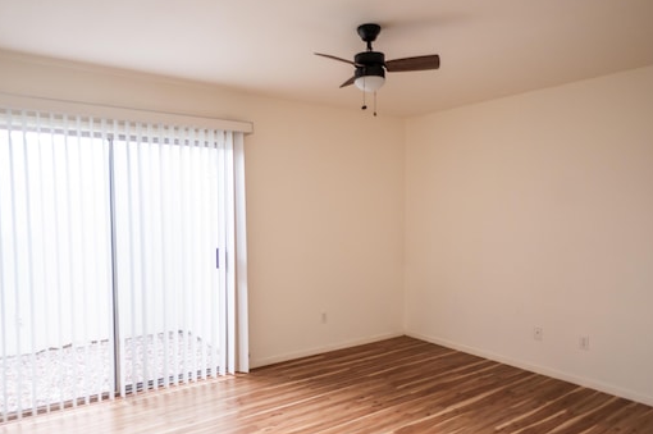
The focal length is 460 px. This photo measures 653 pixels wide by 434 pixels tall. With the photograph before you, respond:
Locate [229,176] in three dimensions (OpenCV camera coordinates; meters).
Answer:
(-0.88, -0.37, 4.21)

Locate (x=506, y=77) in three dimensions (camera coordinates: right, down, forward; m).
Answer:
(1.48, -1.15, 3.76)

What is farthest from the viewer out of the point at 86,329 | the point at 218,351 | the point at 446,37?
the point at 218,351

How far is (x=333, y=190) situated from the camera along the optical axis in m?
4.94

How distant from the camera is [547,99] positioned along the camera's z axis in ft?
13.4

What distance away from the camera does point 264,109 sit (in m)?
4.48

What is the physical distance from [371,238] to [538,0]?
3214 mm

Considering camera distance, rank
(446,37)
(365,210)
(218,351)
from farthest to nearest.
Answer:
(365,210) → (218,351) → (446,37)

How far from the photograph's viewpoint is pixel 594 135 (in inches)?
148

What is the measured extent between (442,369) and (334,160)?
2402 millimetres

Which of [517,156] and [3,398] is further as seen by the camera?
[517,156]

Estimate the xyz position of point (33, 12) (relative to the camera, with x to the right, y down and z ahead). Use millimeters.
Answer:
(-1598, -1117, 2595)

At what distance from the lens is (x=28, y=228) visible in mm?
3320

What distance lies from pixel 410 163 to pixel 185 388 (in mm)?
3456

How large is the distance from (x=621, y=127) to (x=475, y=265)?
1842 millimetres

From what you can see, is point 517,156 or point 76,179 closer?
point 76,179

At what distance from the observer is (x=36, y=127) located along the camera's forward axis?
11.1 ft

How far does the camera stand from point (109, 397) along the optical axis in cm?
364

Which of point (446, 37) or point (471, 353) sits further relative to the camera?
point (471, 353)

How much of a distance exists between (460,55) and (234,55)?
1.60 m

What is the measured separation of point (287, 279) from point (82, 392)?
6.54ft

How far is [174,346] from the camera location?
3936 millimetres

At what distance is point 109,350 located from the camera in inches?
145
